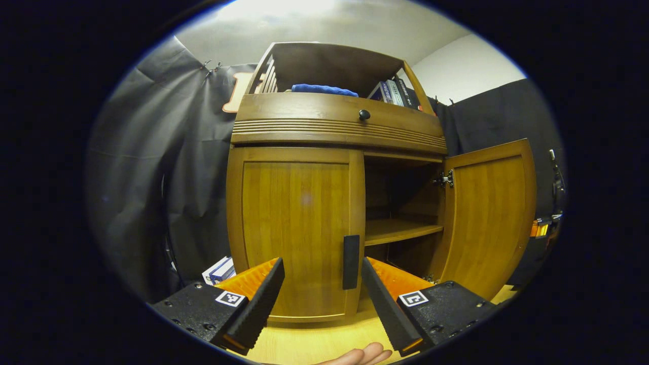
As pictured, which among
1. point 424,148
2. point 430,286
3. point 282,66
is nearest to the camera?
point 430,286

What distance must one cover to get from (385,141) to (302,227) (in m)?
0.260

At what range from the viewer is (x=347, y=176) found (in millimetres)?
302

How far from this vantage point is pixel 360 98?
331 millimetres

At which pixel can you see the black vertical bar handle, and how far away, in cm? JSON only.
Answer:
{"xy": [351, 262], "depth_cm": 26.8}

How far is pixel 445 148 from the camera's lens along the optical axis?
349mm

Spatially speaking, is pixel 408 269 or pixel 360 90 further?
pixel 360 90

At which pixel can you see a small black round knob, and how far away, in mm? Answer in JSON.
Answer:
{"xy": [363, 115], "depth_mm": 301}

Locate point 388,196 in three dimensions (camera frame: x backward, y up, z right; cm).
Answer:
(-68.3, -5.8, 28.7)

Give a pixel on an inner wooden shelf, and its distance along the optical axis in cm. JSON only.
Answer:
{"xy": [400, 230], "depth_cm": 38.6}

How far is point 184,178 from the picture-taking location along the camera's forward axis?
0.480 m

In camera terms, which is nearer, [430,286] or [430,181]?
[430,286]

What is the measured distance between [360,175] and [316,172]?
0.278ft

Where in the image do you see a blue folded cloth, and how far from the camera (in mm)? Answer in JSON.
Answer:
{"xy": [319, 90], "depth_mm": 334}

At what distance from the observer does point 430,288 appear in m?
0.062

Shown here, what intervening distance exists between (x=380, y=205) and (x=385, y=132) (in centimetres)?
44.2

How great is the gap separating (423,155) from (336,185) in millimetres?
247

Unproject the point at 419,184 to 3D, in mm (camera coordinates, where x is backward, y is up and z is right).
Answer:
(-483, 3, 325)

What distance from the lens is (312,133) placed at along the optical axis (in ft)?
0.962

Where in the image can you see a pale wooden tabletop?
[314,339]

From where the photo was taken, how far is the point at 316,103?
30.9 centimetres

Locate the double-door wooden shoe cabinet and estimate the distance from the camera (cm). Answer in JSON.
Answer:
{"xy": [334, 126], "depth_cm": 30.4}

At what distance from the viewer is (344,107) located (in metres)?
0.316
